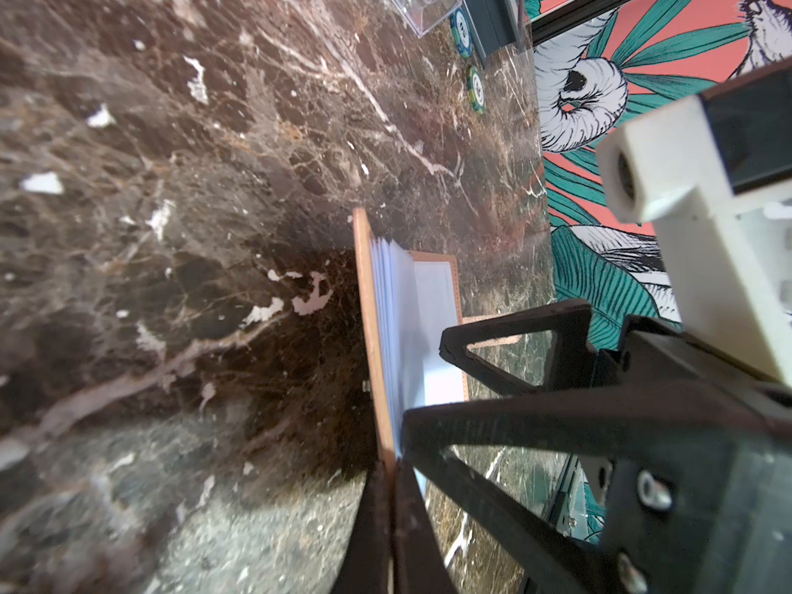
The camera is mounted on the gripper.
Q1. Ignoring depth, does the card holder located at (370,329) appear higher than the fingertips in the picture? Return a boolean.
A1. True.

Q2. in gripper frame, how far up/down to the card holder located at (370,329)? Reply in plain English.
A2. Shift 33 millimetres up.

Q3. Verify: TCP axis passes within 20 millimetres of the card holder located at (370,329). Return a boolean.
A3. False

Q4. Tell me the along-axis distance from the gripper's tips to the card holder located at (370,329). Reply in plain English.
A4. I'd say 22 millimetres.

